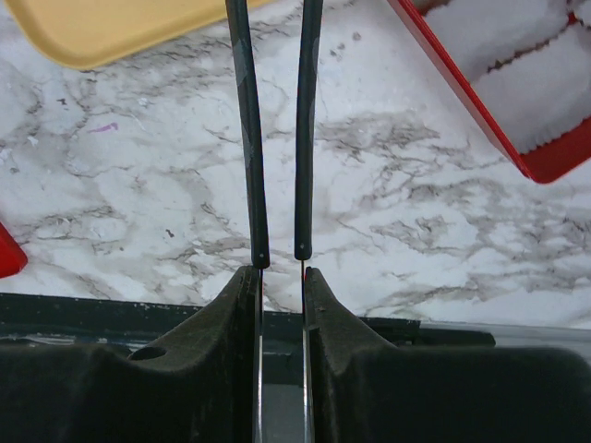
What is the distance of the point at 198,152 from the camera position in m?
0.328

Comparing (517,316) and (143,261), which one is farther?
(517,316)

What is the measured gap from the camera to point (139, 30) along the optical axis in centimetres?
27.5

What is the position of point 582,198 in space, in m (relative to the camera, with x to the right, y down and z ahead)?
(0.252, -0.020, 0.348)

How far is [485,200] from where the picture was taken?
35.0 centimetres

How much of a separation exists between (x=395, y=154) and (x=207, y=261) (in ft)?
0.664

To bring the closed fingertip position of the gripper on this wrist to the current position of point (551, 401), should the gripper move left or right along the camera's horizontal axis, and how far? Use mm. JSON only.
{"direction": "right", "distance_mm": 24}

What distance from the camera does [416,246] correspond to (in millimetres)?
378

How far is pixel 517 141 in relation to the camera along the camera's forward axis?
30.8 centimetres

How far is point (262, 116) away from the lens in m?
0.310

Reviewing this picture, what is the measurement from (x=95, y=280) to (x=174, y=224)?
11.5 cm

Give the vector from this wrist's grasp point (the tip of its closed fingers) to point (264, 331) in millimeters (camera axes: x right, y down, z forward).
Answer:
(-30, 103, 298)

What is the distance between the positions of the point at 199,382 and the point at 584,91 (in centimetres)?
34.8

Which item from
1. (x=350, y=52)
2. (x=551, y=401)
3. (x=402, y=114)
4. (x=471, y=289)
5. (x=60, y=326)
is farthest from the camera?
(x=60, y=326)

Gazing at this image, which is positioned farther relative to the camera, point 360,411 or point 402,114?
point 402,114

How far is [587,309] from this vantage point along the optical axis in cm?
42.2

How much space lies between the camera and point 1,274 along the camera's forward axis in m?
0.391

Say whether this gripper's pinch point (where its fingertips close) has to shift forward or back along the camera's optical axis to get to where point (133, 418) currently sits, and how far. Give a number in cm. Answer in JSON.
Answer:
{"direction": "back", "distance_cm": 11.1}

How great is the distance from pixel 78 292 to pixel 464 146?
39.8 cm

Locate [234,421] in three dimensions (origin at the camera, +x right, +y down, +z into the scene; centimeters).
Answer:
(-1.1, 3.6, 7.2)

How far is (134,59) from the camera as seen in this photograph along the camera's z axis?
288mm

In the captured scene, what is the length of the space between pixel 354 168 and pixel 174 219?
167 mm

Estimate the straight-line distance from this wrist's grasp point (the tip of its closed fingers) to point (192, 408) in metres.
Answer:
0.098

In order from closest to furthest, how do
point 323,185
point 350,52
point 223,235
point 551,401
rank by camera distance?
point 551,401 → point 350,52 → point 323,185 → point 223,235

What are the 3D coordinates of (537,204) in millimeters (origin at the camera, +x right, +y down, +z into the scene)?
(215, -15, 351)

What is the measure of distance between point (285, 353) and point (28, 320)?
0.946ft

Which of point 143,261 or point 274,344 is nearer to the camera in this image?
point 143,261
